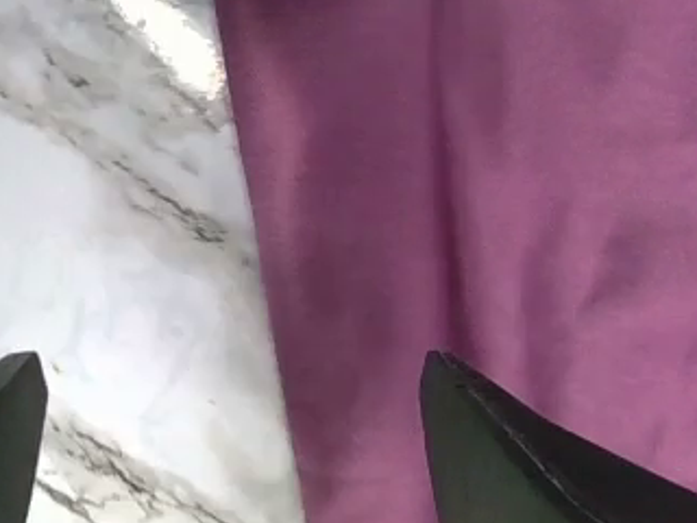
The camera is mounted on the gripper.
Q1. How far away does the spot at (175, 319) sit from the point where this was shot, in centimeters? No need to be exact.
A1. 21 cm

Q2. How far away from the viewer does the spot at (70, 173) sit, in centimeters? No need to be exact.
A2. 20 cm

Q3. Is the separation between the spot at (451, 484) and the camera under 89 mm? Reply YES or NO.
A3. NO

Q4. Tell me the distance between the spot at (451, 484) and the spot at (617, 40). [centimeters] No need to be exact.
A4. 10 cm

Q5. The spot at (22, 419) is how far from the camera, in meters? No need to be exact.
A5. 0.13 m

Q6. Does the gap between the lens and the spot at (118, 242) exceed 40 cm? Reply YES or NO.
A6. NO

